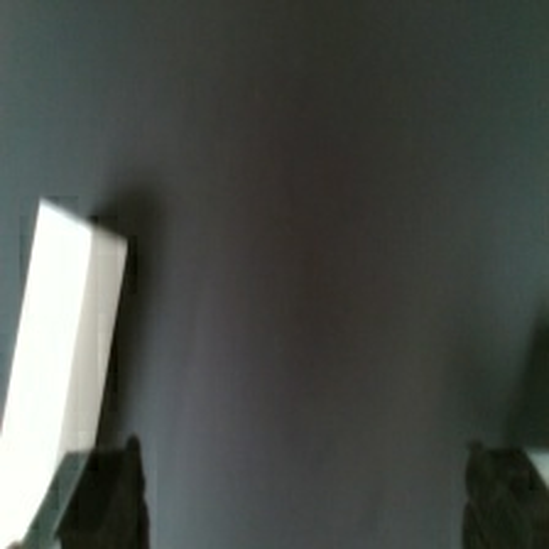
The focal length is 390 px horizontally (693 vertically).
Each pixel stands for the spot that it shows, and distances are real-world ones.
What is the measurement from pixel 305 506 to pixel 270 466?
0.058 ft

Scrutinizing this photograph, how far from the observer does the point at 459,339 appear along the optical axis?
167 mm

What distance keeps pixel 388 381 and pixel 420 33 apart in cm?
8.7

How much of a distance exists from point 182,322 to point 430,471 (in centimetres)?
11.4

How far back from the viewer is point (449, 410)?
167 mm

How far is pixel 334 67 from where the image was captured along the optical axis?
17.1 centimetres

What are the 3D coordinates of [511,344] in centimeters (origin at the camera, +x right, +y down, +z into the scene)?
(9.9, 1.8, 16.6)

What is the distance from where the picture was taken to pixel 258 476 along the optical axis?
0.558 ft

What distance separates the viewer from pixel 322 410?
0.556 feet

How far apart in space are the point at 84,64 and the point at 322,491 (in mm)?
151

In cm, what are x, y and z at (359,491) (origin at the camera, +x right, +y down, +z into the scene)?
(3.5, 5.4, 16.8)

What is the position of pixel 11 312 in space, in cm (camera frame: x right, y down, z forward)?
(-12.0, 1.1, 17.4)

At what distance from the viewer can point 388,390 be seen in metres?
0.168

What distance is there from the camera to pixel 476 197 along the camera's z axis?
168mm

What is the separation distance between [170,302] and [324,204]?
0.073m

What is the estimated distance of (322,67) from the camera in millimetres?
171

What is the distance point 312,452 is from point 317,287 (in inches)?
1.59

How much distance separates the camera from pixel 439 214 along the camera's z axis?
169 mm
